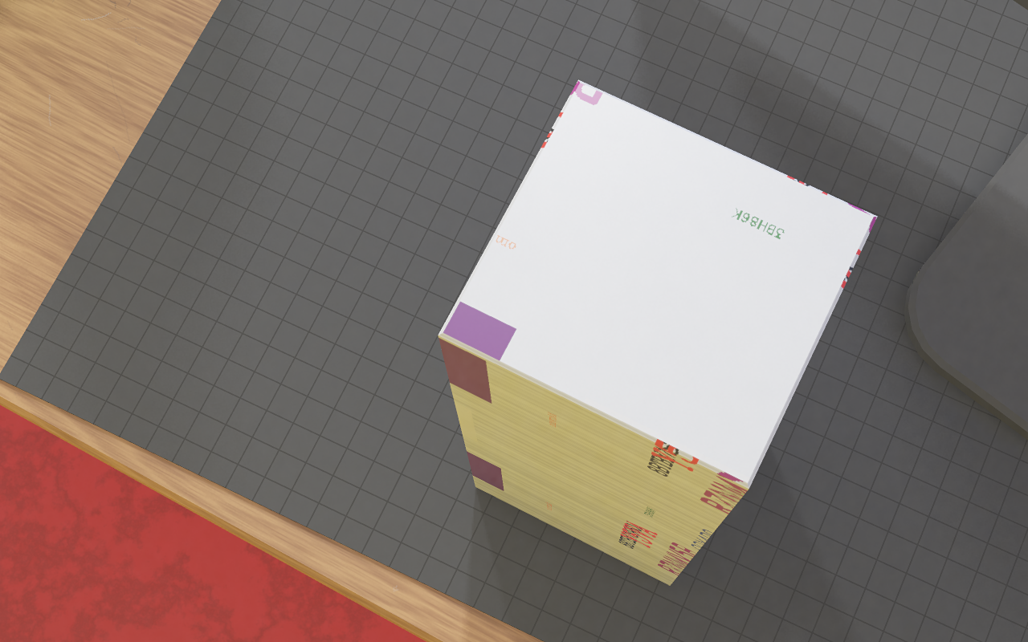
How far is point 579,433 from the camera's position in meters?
0.327

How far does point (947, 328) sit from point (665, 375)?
0.220 metres

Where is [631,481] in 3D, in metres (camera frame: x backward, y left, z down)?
(-0.347, -0.029, 0.039)

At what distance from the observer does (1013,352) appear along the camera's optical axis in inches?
19.14

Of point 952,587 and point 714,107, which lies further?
point 714,107

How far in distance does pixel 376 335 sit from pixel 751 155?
15.1 cm

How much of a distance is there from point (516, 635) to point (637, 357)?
7.78 inches

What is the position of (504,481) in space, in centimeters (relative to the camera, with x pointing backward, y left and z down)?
(-44.3, 0.3, 5.0)

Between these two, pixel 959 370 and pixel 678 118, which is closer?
pixel 959 370

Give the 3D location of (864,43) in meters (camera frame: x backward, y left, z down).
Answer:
(-0.531, -0.131, -0.103)

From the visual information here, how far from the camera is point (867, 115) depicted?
1.716ft

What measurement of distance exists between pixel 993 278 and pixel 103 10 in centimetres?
34.3

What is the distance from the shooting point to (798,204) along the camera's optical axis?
1.026ft

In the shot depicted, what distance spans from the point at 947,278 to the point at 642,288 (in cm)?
22.3

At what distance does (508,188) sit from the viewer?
517mm

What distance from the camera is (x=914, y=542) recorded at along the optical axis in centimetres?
47.8

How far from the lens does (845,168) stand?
1.697 ft

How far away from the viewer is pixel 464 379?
335 millimetres

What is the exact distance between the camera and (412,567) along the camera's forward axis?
0.479 meters

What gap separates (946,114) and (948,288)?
7.1 cm
